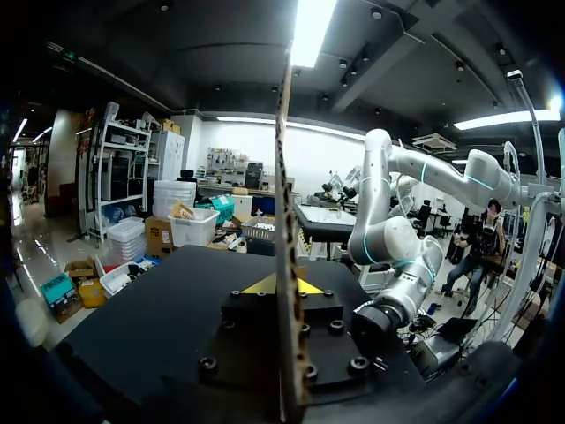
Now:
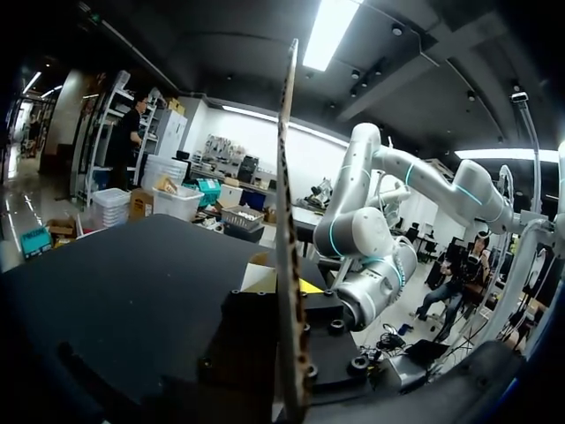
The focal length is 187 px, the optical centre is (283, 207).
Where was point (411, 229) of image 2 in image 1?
[424, 206]
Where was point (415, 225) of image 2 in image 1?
[426, 202]
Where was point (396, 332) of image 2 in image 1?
[426, 313]
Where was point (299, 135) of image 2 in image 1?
[299, 133]
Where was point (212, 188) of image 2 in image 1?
[225, 204]
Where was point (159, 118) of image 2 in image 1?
[156, 142]
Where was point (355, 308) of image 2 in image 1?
[399, 310]
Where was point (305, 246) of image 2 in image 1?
[327, 247]
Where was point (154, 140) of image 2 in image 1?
[155, 163]
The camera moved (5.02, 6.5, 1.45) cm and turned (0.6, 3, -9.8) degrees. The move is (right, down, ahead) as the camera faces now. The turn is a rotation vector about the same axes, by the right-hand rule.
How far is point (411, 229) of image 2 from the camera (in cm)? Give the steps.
Match in image 1: (424, 206)
Lens distortion: too large to triangulate
Estimated depth ≈ 477.8 cm
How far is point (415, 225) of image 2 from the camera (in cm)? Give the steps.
Match in image 1: (426, 202)
Lens distortion: too large to triangulate
Estimated depth ≈ 496.1 cm
